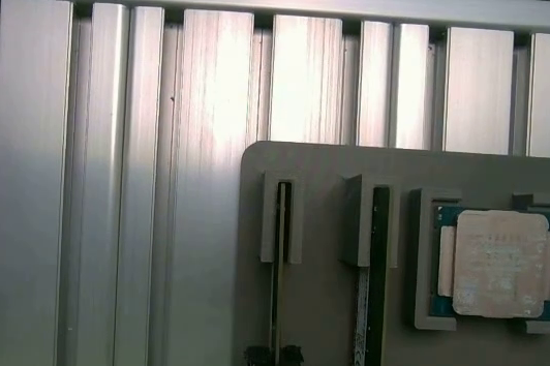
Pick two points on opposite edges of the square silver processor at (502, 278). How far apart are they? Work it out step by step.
Real span ≈ 4.3 cm
Edges: (500, 317), (507, 211)
Span in pixels = sqrt((507 - 500)^2 + (317 - 211)^2) = 106 px
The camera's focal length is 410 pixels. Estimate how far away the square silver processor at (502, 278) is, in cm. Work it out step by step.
Depth = focal length * real span / span in pixels = 410 * 4.3 / 106 = 16.6 cm
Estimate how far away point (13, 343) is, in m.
0.173
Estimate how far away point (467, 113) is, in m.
0.182
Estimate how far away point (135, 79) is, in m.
0.178
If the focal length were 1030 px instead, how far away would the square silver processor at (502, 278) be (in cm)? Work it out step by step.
Depth = focal length * real span / span in pixels = 1030 * 4.3 / 106 = 41.8 cm
